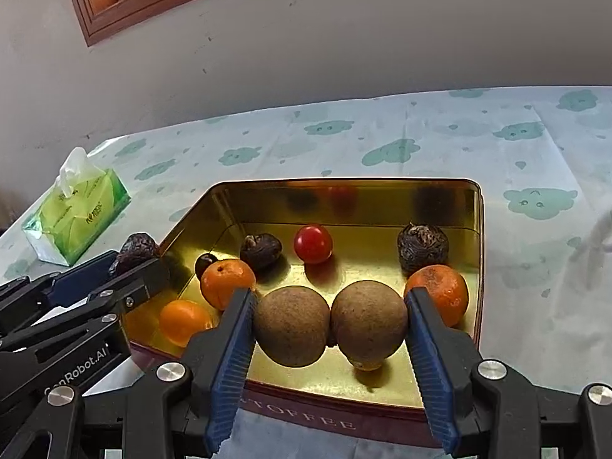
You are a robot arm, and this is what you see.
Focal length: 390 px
* **the tray camera range:** 12.4in
* **the red tomato at pixel (312, 243) real width:** 1.1in
* **the brown fruit at pixel (368, 311) physical width:** 0.9in
